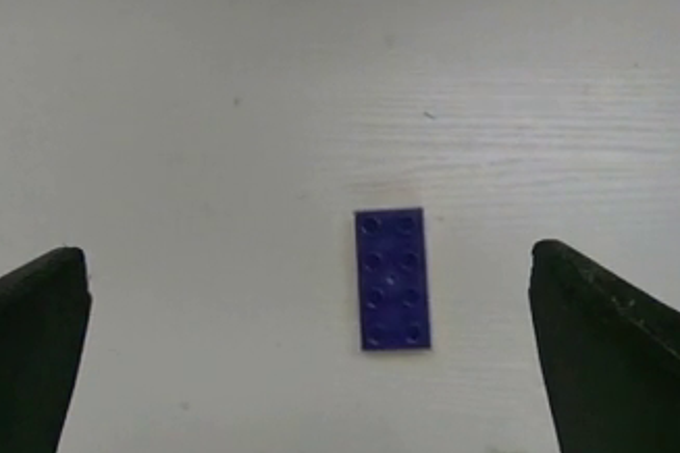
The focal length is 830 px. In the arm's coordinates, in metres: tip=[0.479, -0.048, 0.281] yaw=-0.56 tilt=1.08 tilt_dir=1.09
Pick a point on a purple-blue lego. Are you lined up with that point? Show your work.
Purple-blue lego: at (389, 233)
Where the gripper would land if lowered vertically: (403, 297)
Gap right in the image ≈ -0.006 m
Gap up in the image ≈ 0.028 m
Image right, in the arm's axes = (cos(yaw), sin(yaw)) = (cos(-0.56), sin(-0.56)) = (0.847, -0.531)
Image up, in the arm's axes = (-sin(yaw), cos(yaw)) = (0.531, 0.847)
Move = gap right × image right + gap up × image up = -0.006 × (0.847, -0.531) + 0.028 × (0.531, 0.847) = (0.010, 0.027) m
Goal = tip + move = (0.479, -0.048) + (0.010, 0.027) = (0.489, -0.021) m
Length of the move = √(0.010² + 0.027²) = 0.029 m
Lined up (within 0.02 m)? 0.029 ≥ 0.02, so no
